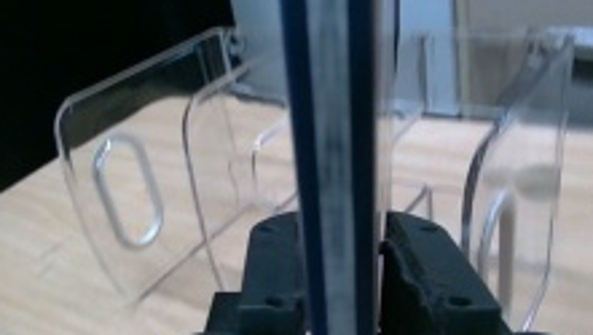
How far away does point (130, 100) sit from the point where this was shot?
1. 21.6 cm 2. 108.0 cm 3. 36.9 cm 4. 63.1 cm
3
How far away does point (111, 183) sit from the point where this was shot?
1. 37.3 cm 2. 25.8 cm 3. 17.9 cm 4. 12.4 cm
1
How far away does point (548, 84) sit from the point where this was shot?
1. 24.9 cm 2. 52.5 cm
1
How far away does point (84, 253) sit from the point where this was shot?
1. 68.4 cm 2. 31.2 cm 3. 46.2 cm 4. 21.1 cm
3
How far away does point (586, 76) sit from the point where this was shot?
1. 188.5 cm 2. 127.3 cm
1
